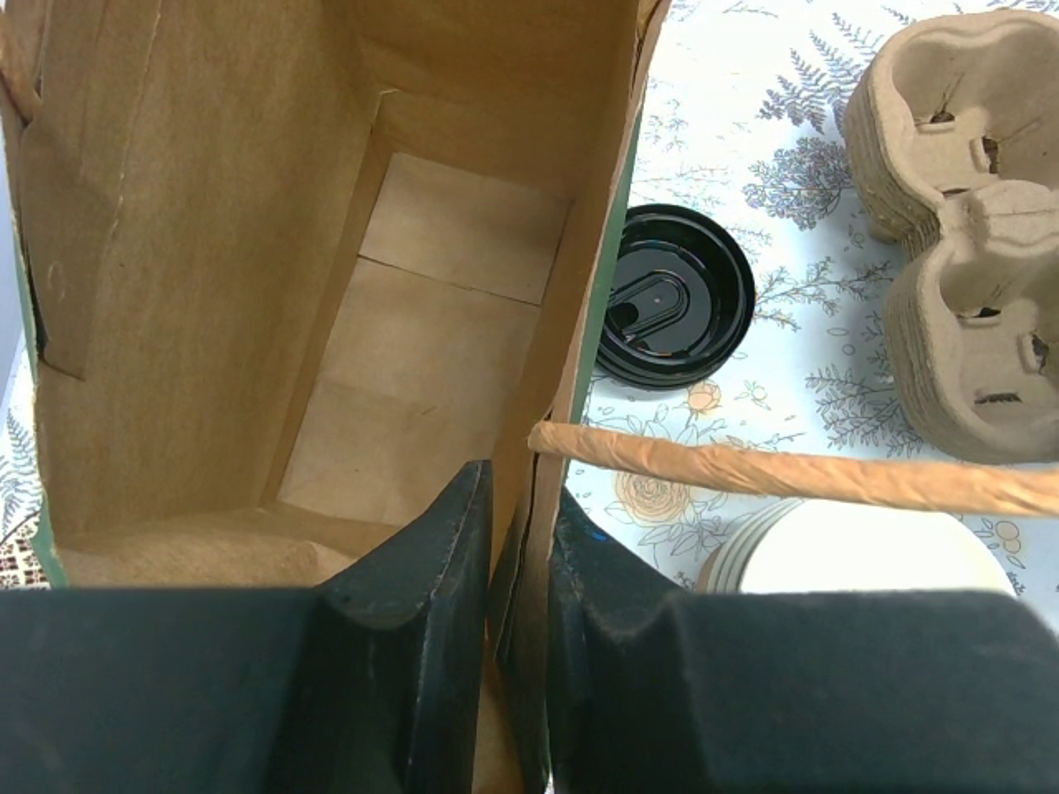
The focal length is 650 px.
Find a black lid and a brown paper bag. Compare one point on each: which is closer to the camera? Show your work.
Black lid: at (679, 318), depth: about 33.3 cm
Brown paper bag: at (310, 222), depth: about 25.5 cm
Comparison: 25.5 < 33.3
Closer: brown paper bag
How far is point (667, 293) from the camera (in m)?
0.335
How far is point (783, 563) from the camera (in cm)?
20.9
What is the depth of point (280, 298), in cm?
24.7
